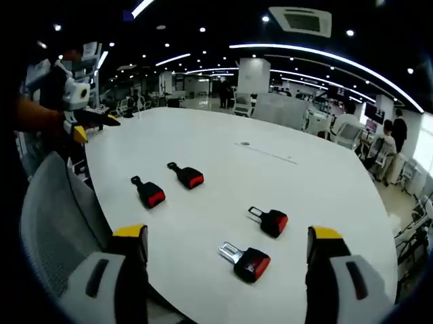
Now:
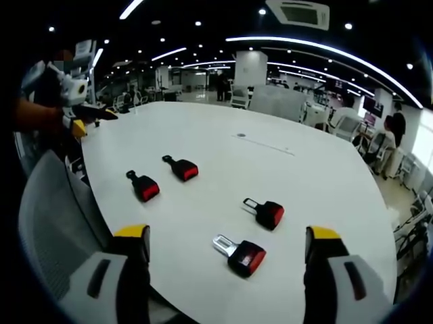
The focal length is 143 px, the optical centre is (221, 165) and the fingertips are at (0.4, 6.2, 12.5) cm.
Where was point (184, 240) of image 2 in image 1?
[190, 247]
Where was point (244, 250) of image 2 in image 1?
[250, 257]
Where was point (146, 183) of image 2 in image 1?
[152, 190]
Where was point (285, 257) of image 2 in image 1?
[289, 264]
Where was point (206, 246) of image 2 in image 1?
[211, 253]
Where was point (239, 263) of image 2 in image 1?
[245, 269]
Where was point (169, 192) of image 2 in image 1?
[174, 199]
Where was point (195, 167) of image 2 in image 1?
[201, 175]
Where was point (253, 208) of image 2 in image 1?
[258, 216]
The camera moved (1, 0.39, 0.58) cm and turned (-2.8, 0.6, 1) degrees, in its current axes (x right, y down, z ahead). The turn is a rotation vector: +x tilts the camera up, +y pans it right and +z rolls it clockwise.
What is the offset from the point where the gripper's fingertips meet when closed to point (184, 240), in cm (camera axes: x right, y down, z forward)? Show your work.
Match in image 1: (190, 247)
Lens distortion: too large to triangulate
Depth by eye ≈ 22.6 cm
Right of the camera ≈ -6.6 cm
Down from the camera ≈ 13.5 cm
Offset = (right, down, depth) − fingertips = (-6.6, 13.5, 22.6) − (0.4, 6.2, 12.5) = (-7.0, 7.3, 10.1) cm
If I closed now, would that point be between the fingertips? no
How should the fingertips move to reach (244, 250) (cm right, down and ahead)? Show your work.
Match in image 1: (250, 257)
Lens distortion: too large to triangulate
Depth by eye ≈ 19.1 cm
Right of the camera ≈ 3.6 cm
Down from the camera ≈ 13.2 cm
Offset = (right, down, depth) − fingertips = (3.6, 13.2, 19.1) − (0.4, 6.2, 12.5) = (3.2, 7.0, 6.6) cm
If I closed now, would that point be between the fingertips? no
